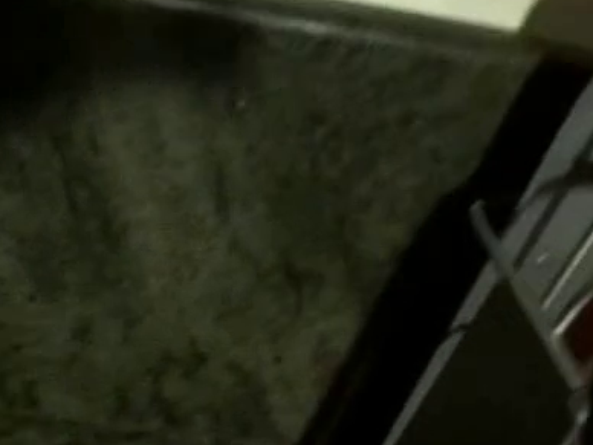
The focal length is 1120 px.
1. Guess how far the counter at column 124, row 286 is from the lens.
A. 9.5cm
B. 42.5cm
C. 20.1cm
B. 42.5cm
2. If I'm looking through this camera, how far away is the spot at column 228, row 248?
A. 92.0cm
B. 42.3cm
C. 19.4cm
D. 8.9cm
B. 42.3cm
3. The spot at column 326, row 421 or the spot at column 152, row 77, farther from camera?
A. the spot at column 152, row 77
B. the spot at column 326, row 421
B. the spot at column 326, row 421
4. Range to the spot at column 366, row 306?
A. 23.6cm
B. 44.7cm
B. 44.7cm
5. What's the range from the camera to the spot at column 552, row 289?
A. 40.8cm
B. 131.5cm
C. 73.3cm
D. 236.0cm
A. 40.8cm
